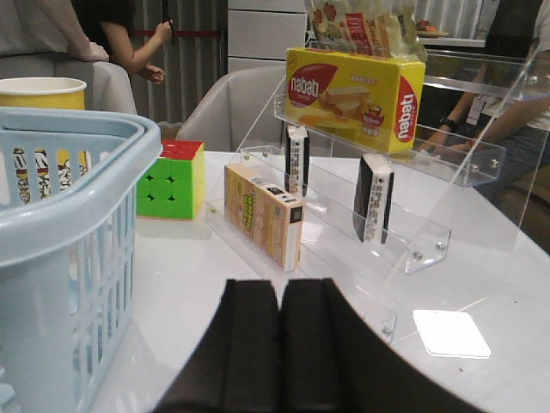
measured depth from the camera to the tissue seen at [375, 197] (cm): 39.3
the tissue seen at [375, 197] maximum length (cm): 8.2
